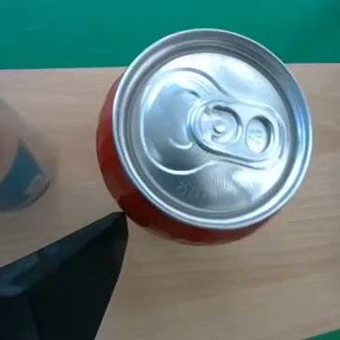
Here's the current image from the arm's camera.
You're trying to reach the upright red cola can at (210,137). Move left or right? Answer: left
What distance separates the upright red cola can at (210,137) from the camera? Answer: 7.9 cm
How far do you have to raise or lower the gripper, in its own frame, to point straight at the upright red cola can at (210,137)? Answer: up: 3.7 cm
